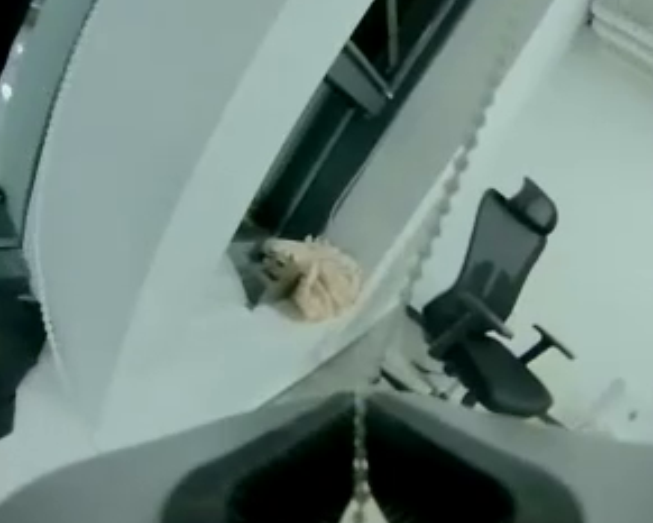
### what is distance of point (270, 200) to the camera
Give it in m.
1.171 m

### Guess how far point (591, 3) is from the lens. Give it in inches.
53.1 in

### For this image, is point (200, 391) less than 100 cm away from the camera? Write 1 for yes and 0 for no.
1

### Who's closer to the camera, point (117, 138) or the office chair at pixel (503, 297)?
point (117, 138)

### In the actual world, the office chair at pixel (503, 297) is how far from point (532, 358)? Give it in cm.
31.1 cm

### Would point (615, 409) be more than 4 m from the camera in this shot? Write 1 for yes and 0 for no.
0

